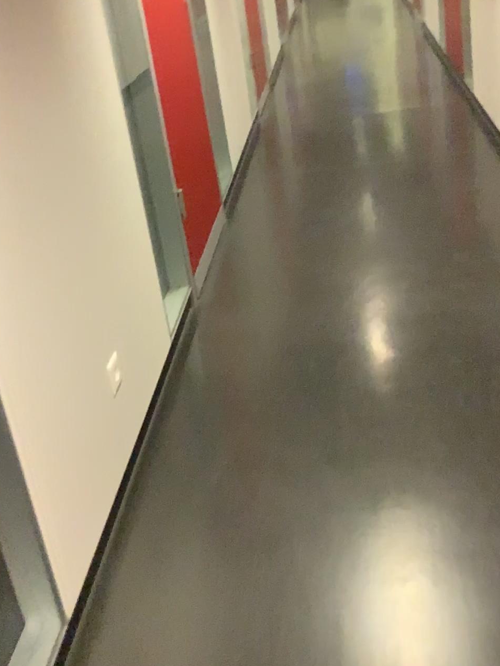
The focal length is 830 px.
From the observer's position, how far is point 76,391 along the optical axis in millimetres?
2042

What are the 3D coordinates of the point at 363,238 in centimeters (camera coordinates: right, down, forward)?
(51, -43, 378)

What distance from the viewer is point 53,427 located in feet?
6.14

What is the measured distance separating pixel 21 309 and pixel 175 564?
0.77 metres

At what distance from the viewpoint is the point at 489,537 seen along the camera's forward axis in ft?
6.76

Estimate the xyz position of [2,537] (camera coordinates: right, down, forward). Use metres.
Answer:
(-0.53, 0.43, 1.79)

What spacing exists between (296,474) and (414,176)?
2.52 m

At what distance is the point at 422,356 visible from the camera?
281cm

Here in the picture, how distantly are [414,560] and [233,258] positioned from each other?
201cm

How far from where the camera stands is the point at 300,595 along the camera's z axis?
77.4 inches

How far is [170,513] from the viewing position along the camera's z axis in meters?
2.28

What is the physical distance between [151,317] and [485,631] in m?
1.48

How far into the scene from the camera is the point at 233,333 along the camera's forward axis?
10.3 ft

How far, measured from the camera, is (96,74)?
2384mm

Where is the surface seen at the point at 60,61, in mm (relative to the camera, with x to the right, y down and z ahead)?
(-483, -693, 2065)

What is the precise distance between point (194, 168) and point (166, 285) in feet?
2.61

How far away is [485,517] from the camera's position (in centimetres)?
212
